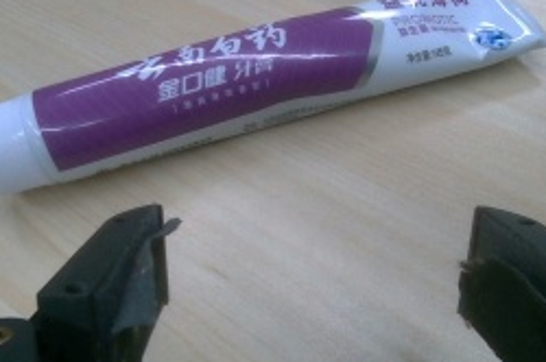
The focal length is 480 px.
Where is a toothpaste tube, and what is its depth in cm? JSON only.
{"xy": [274, 73], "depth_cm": 14.8}
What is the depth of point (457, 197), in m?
0.150
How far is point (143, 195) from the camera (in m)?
0.159
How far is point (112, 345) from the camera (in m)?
0.069
